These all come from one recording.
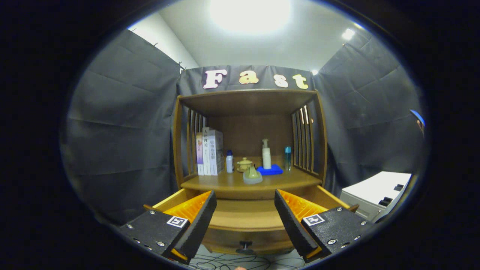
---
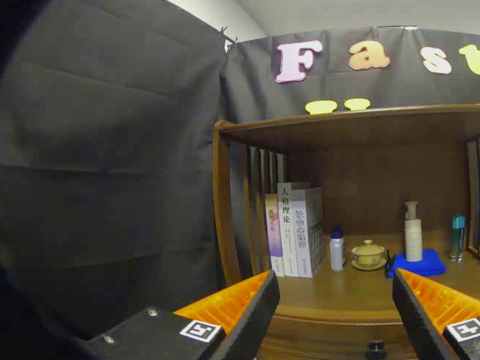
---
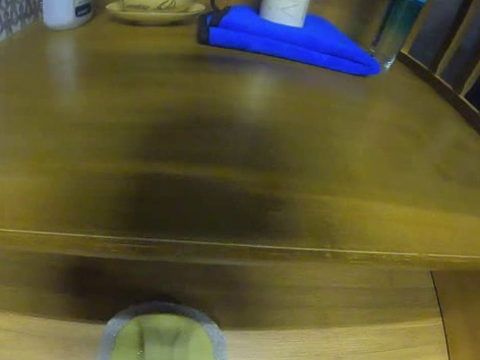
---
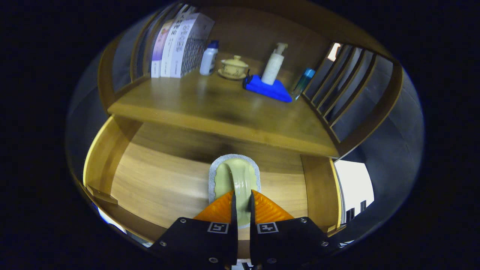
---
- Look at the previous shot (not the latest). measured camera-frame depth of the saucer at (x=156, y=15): 24.4 centimetres.
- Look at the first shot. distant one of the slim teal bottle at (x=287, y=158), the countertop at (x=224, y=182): The slim teal bottle.
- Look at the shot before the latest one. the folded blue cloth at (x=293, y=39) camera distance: 23.7 centimetres.
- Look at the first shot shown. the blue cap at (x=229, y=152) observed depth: 62.3 centimetres.
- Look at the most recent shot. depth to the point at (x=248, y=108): 23.9 centimetres.
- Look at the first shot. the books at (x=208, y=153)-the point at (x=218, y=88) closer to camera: The books at (x=208, y=153).
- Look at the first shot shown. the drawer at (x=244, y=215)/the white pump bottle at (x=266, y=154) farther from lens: The white pump bottle.
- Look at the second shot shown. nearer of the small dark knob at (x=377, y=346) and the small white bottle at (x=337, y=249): The small dark knob.
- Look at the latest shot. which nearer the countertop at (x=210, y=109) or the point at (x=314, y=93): The countertop at (x=210, y=109).
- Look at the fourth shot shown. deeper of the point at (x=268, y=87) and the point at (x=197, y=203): The point at (x=268, y=87).
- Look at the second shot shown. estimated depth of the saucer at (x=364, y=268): 49.2 centimetres.
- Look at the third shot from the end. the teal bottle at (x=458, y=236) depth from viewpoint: 38.9 centimetres.
